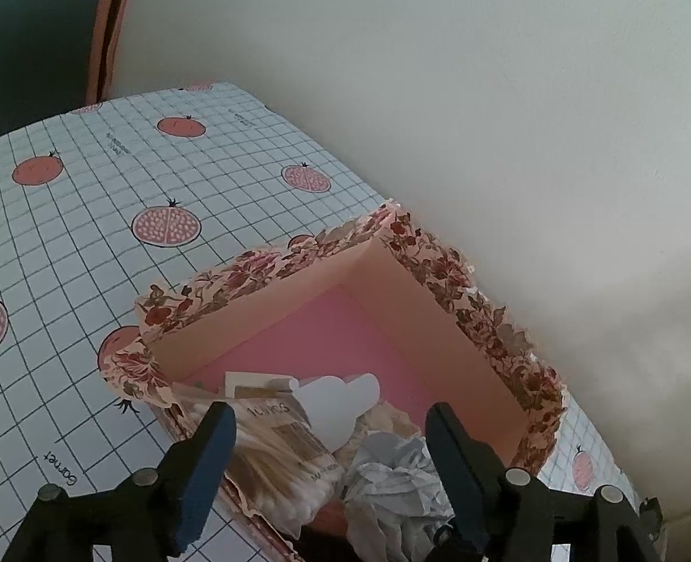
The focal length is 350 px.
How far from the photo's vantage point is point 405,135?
0.575m

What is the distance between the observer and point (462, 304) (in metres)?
0.294

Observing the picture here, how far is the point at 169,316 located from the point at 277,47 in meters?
0.713

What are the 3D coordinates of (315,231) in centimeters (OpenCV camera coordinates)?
(-3.6, -6.1, 42.3)

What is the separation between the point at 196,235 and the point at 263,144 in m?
0.234

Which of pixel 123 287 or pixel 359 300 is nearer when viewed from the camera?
pixel 123 287

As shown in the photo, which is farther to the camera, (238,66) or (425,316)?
(238,66)

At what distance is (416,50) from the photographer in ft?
1.637

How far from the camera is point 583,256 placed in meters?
0.467

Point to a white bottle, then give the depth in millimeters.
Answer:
(339,402), 246 millimeters

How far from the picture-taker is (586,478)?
0.376 metres

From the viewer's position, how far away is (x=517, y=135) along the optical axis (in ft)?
1.535

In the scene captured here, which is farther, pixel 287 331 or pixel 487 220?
pixel 487 220

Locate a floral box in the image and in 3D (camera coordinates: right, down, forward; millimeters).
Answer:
(444, 269), at (85, -11, 293)

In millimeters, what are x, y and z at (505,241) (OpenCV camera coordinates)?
(268, -70, 540)

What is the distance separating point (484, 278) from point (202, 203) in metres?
0.467

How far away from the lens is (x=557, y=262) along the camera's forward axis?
497mm

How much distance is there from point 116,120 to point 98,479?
1.577ft

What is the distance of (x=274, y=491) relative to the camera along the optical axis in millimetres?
144
